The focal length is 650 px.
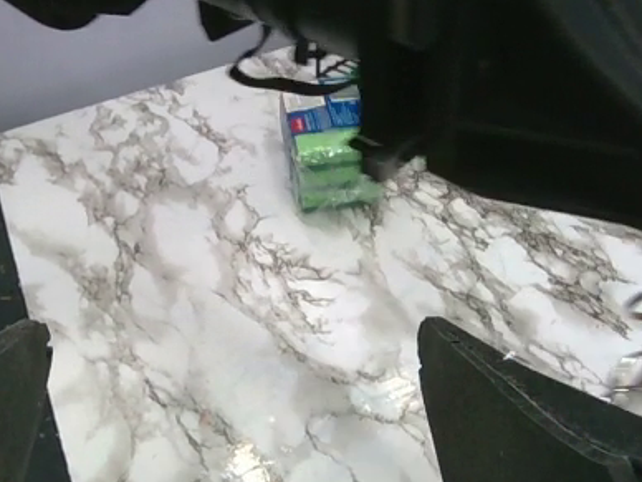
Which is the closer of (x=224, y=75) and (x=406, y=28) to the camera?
(x=406, y=28)

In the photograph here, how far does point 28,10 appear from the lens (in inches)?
9.56

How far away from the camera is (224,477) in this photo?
39.2cm

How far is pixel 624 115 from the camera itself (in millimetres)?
173

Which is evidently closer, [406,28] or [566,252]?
[406,28]

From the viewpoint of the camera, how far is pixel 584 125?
18.0cm

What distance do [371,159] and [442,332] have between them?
0.272ft

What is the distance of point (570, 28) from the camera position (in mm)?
162

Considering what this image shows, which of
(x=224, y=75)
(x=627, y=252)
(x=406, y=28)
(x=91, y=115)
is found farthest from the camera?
(x=224, y=75)

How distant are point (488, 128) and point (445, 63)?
0.024 m

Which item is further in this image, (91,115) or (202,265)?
(91,115)

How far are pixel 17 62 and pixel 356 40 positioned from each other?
64.8 centimetres

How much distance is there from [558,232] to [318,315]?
21.5cm

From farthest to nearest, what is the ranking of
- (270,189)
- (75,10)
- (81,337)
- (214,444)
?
(270,189) > (81,337) > (214,444) > (75,10)

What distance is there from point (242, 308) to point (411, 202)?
0.615 feet

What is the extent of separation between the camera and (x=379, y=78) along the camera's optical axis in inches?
7.37

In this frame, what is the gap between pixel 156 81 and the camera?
807 mm

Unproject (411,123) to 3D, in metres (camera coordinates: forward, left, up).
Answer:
(0.201, -0.027, 0.036)

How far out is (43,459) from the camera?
0.404m

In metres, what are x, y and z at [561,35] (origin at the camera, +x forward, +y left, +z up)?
(0.163, -0.058, 0.050)

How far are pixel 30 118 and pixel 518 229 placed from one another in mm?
565

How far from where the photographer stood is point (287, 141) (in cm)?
59.1

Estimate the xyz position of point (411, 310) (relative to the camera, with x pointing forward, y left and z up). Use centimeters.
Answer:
(49.1, -6.6, -5.2)
